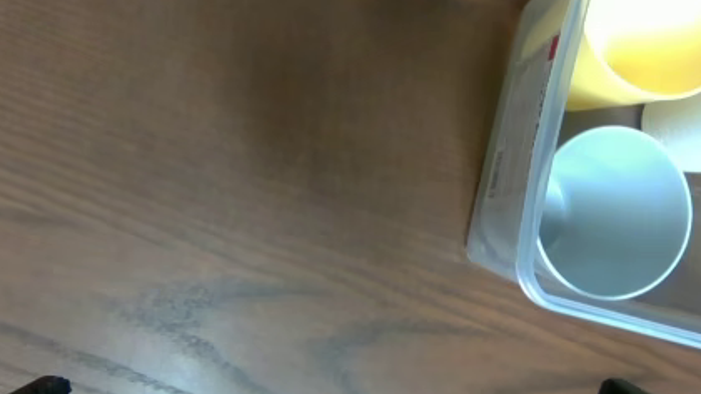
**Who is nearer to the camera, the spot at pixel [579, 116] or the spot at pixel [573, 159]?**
The spot at pixel [573, 159].

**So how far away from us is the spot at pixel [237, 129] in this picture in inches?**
About 12.0 inches.

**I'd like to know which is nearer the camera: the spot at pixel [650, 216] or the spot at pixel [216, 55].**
The spot at pixel [650, 216].

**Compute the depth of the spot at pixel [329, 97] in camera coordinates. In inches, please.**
About 12.4 inches.

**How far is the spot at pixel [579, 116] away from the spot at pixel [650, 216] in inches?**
About 3.6 inches.

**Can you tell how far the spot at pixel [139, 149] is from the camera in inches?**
About 11.7 inches.

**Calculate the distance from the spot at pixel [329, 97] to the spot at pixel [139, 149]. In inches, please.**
About 4.4 inches.

